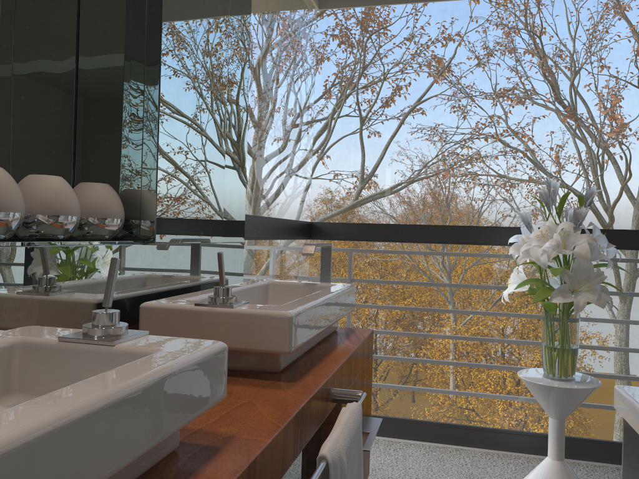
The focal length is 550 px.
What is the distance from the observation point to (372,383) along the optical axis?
6924mm

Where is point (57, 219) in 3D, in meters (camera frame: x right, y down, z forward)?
(-0.51, -0.03, 1.08)

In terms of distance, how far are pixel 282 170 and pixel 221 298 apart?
321 cm

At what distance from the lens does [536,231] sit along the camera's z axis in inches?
86.3

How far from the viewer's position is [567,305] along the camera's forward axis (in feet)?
7.01

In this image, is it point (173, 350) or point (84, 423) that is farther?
point (173, 350)

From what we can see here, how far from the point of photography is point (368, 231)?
2.83 meters

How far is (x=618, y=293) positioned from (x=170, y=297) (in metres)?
5.14

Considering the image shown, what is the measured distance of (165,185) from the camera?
1.38m

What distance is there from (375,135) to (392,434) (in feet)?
56.5

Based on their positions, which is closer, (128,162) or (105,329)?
(105,329)

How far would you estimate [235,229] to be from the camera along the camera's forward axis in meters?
1.86

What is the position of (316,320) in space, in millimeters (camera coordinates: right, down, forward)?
(-7, 207, 1325)

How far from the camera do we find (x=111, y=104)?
4.50ft

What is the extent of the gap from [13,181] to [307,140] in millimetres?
3894

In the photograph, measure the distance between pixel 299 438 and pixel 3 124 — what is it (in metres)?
0.89

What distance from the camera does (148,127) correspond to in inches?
53.0

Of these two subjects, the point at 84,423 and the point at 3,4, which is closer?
the point at 84,423

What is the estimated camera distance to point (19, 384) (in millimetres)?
789

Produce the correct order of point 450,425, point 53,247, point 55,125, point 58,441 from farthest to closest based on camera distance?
point 450,425 → point 55,125 → point 53,247 → point 58,441

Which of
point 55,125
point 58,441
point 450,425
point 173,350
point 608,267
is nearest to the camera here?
point 58,441

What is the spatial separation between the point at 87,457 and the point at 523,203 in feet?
13.9

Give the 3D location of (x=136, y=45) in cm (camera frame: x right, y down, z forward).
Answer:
(-45, -46, 136)
